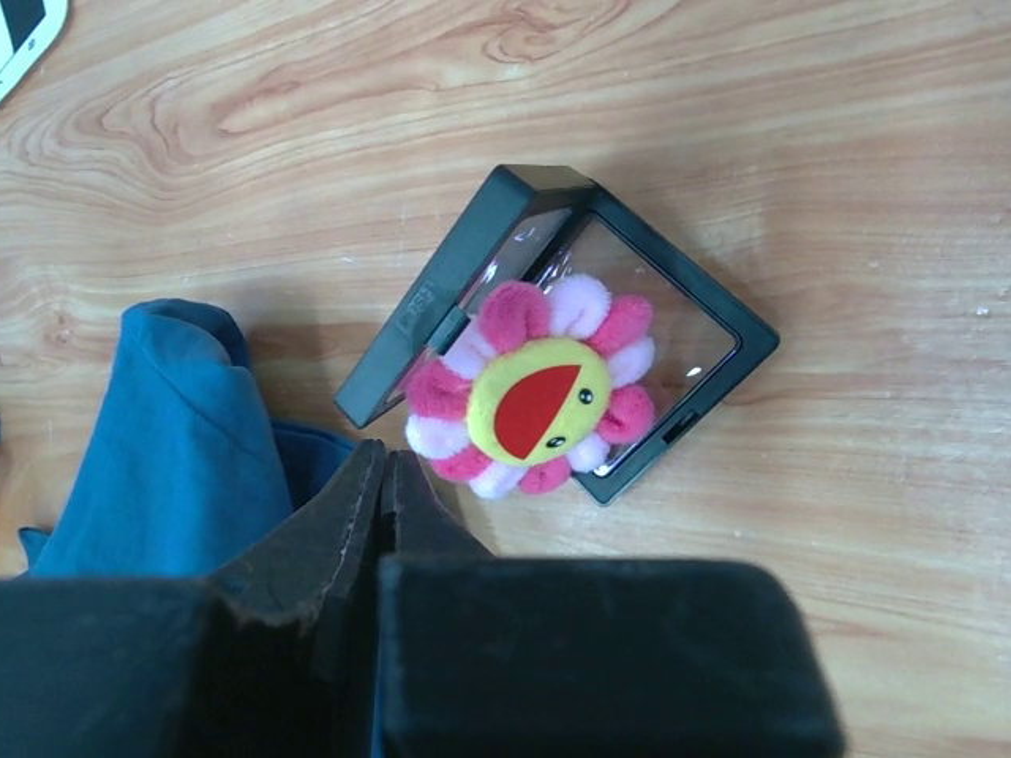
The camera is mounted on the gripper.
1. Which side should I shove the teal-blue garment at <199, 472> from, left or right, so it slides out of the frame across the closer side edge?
Right
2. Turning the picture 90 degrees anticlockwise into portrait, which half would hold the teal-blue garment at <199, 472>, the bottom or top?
Bottom
